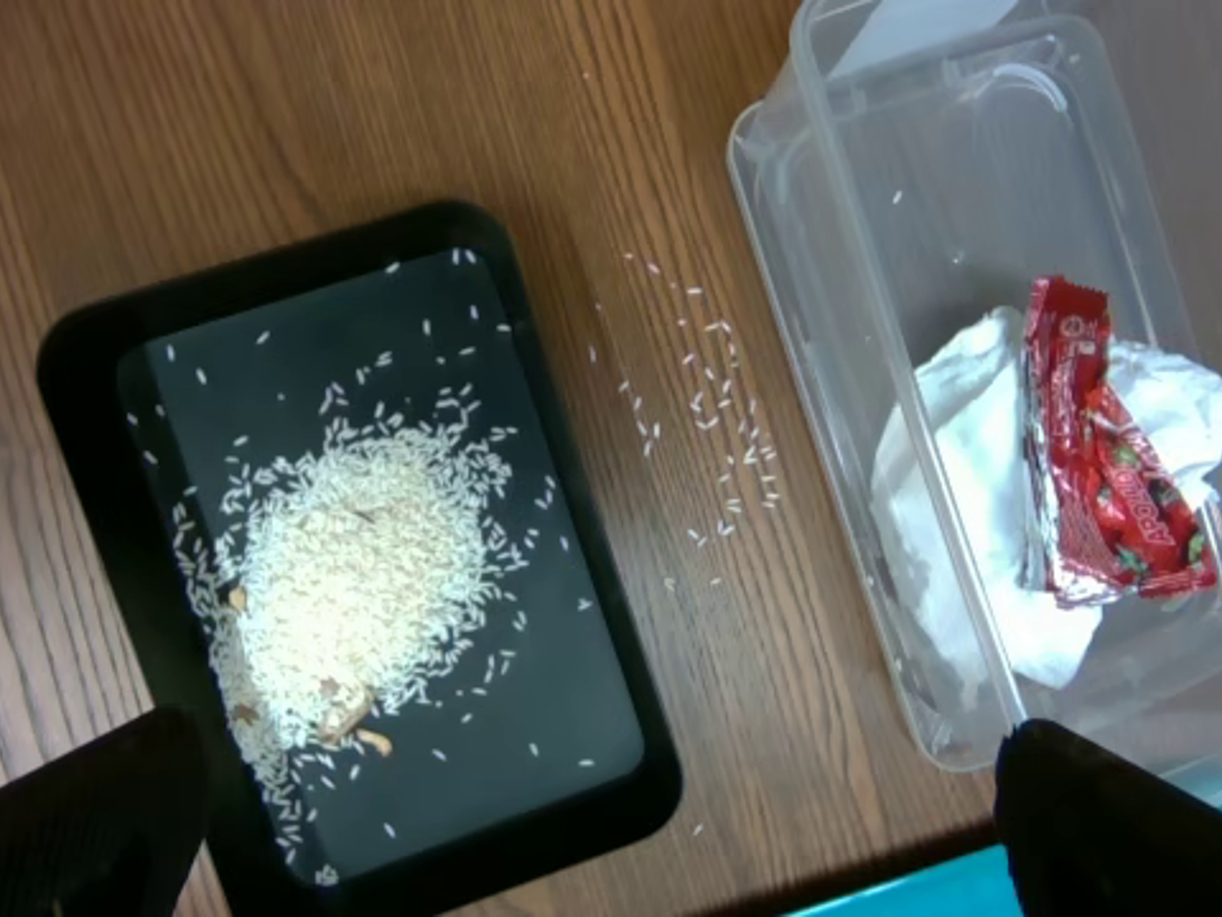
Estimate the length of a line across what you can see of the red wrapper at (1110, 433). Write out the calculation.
Real size ≈ 12.2 cm
Endpoints: (1089, 289), (1134, 591)
Size in pixels = √((1134 - 1089)² + (591 - 289)²) = 305 px
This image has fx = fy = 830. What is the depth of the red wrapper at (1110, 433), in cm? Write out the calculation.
Distance from the camera = focal length × real size / size in pixels = 830 × 12.2 / 305 = 33.2 cm
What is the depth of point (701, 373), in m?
0.376
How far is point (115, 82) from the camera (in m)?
0.347
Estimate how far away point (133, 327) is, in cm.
33.4
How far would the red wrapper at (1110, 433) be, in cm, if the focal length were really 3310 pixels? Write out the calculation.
Distance from the camera = focal length × real size / size in pixels = 3310 × 12.2 / 305 = 132.4 cm
